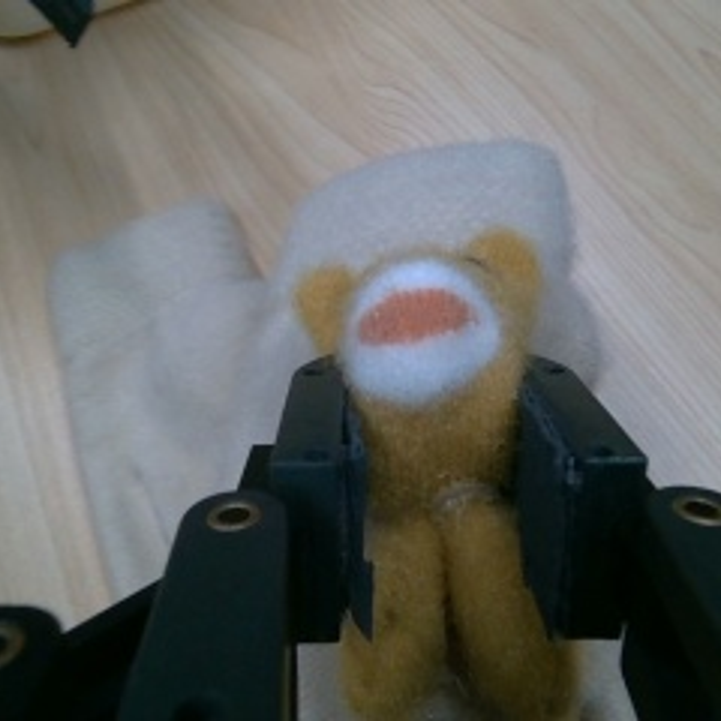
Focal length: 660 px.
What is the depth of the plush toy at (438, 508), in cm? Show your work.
Real span: about 6.7 cm
Edges: (415, 252), (452, 664)
Apparent span = sqrt((452 - 415)^2 + (664 - 252)^2) = 414 px
Distance = focal length * real span / apparent span = 660 * 6.7 / 414 = 10.7 cm
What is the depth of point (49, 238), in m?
0.28
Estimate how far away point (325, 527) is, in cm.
7.5
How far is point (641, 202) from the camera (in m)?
0.27
